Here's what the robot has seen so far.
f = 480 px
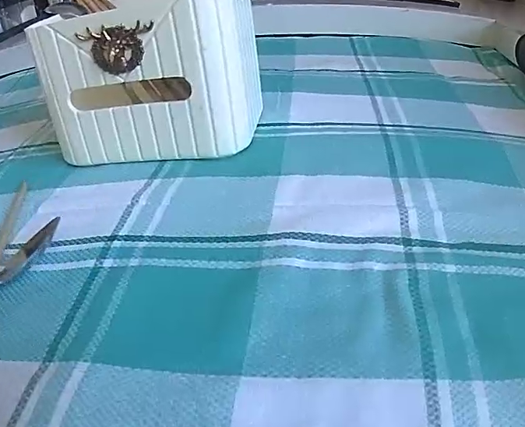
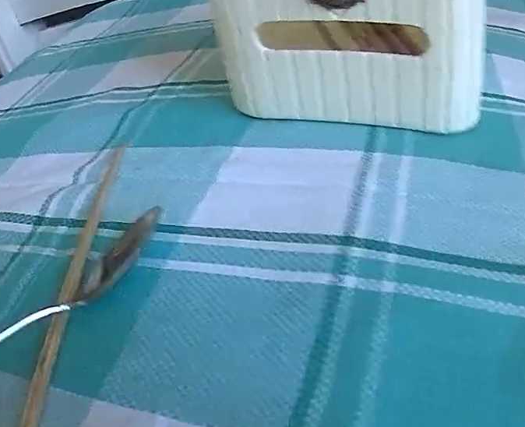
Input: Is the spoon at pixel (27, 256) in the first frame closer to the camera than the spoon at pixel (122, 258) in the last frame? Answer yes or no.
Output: No
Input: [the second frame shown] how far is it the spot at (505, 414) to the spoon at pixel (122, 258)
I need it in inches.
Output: Roughly 6.9 inches
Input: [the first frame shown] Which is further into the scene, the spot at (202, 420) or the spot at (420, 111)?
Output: The spot at (420, 111)
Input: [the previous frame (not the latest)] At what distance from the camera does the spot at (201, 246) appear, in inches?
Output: Roughly 10.4 inches
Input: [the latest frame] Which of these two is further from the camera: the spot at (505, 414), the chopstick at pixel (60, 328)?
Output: The chopstick at pixel (60, 328)
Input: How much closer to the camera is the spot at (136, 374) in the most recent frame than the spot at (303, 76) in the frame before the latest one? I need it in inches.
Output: 14.0 inches
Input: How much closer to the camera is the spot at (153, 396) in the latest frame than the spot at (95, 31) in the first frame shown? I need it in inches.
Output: 5.7 inches
